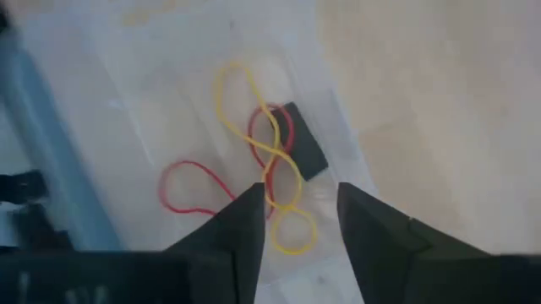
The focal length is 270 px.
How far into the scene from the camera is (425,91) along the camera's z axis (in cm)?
19.9

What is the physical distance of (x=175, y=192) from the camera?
199mm

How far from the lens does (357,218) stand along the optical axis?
8.6 cm

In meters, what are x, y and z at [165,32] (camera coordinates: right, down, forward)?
(-0.075, -0.085, 0.195)

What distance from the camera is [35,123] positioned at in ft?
0.625

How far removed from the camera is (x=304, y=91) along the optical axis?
198mm

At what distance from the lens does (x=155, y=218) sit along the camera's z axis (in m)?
0.200

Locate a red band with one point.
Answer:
(182,190)

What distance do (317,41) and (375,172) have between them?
10.4 centimetres

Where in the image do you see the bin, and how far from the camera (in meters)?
(127, 110), 0.196 meters

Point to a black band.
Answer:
(304, 148)

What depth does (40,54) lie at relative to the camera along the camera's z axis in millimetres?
195

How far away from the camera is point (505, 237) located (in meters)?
0.203

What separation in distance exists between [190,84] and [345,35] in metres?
0.116

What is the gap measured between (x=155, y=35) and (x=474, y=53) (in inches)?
9.11

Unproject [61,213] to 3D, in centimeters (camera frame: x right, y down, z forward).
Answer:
(-14.1, 4.2, 18.3)

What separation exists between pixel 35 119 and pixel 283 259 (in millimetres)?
202

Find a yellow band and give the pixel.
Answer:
[254, 110]
